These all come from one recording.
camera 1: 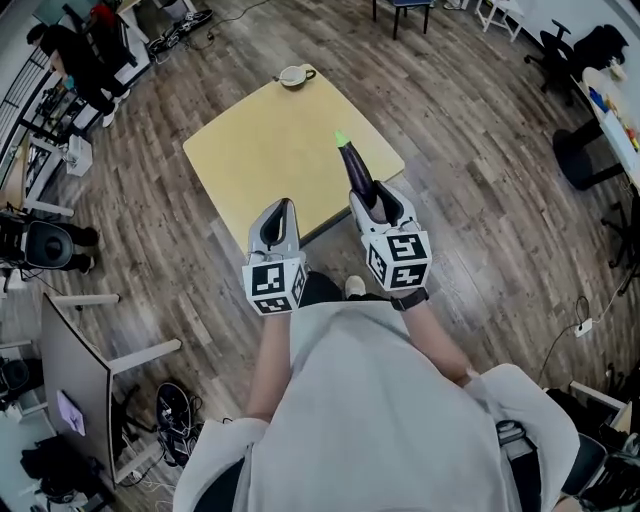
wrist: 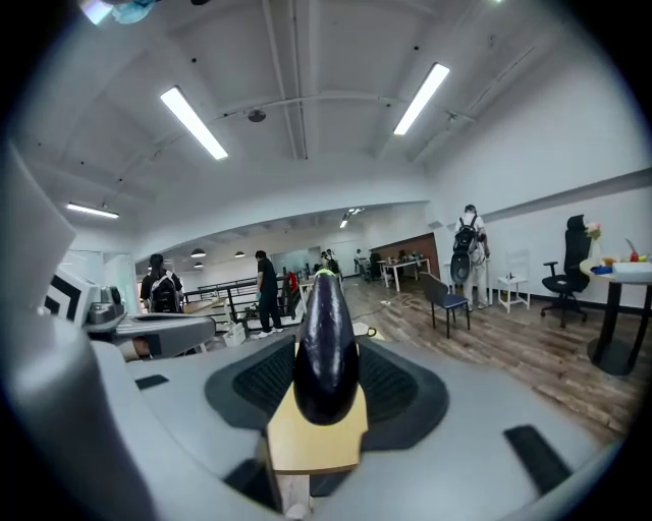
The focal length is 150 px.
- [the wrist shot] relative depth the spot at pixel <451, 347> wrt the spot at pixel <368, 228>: -4.82 meters
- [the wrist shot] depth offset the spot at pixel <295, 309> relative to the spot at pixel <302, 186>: 0.64 meters
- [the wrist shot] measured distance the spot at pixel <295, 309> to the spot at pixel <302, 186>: 2.85 meters
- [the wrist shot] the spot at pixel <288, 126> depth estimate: 2.01 meters
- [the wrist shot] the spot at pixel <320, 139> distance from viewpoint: 2.59 meters
